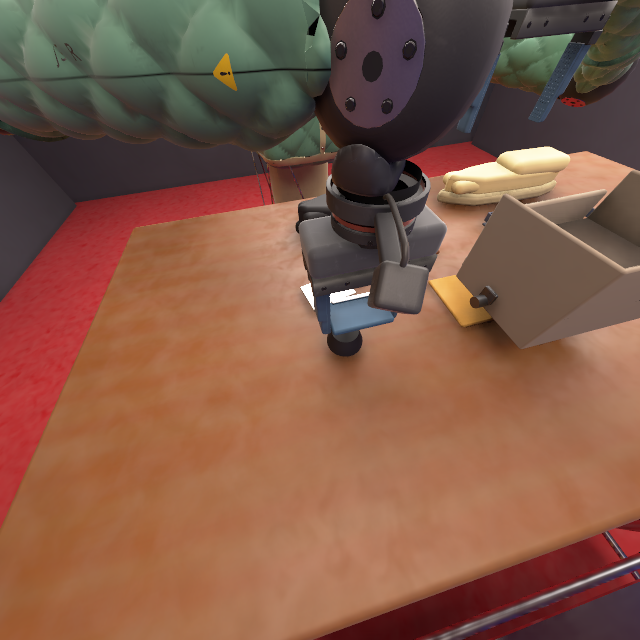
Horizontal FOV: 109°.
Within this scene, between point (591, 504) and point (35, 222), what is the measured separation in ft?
10.908

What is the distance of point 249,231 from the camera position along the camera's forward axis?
51.4 centimetres

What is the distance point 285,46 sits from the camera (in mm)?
93

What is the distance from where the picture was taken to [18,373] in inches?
48.69

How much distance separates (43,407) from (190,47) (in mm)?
1745

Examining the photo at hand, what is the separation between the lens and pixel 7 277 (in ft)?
5.393

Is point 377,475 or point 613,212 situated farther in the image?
point 613,212

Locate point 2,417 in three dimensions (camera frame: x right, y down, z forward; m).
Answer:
(-1.541, 0.473, 1.099)

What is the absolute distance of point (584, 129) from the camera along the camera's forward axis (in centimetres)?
182.7

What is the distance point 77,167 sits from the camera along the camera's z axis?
220.0 cm

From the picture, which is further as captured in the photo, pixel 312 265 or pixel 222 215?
pixel 222 215

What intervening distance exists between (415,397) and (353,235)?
22.0cm

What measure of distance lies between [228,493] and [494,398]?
1.055 feet

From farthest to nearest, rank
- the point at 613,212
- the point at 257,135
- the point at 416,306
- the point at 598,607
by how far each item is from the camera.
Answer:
the point at 598,607 > the point at 613,212 > the point at 257,135 > the point at 416,306

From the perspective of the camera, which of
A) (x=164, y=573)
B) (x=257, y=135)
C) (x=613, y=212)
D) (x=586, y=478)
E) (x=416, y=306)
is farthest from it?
(x=613, y=212)

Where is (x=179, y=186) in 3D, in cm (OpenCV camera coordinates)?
(-156.2, -148.4, 251.8)

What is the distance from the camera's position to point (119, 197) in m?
2.435

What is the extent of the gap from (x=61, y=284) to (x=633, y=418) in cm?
266.4

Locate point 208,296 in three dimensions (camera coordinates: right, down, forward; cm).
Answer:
(-19.7, -4.2, 40.1)

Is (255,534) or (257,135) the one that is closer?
(257,135)

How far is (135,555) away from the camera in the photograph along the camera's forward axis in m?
0.211

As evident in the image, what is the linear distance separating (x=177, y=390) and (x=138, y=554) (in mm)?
156

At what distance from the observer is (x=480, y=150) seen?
106.10 inches
